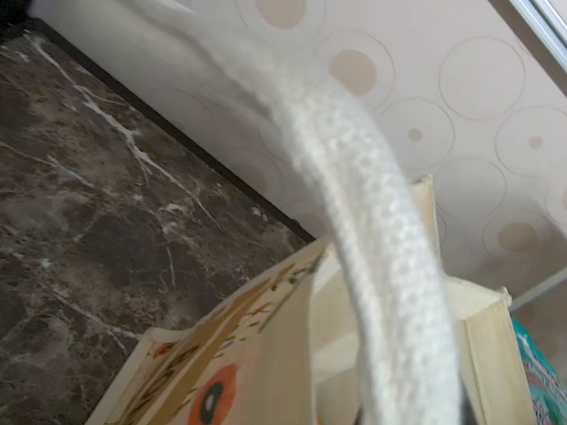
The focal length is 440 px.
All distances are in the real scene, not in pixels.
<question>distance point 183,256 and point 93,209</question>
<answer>3.7 inches</answer>
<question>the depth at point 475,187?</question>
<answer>22.4 inches</answer>
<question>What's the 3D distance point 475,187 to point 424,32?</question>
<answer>8.7 inches</answer>
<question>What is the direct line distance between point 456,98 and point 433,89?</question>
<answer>1.2 inches</answer>
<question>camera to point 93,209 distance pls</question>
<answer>19.8 inches</answer>
